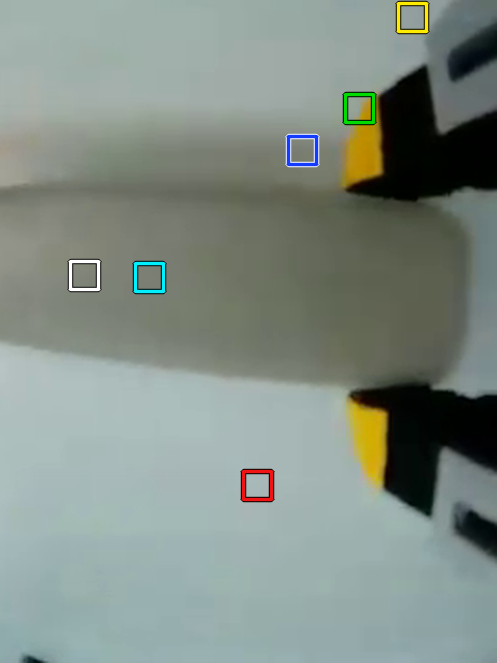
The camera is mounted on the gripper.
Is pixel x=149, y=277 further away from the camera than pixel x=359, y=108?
nope
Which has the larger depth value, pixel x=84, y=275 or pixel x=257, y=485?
pixel x=257, y=485
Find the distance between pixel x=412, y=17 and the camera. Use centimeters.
13.3
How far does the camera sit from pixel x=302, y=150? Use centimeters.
14.6
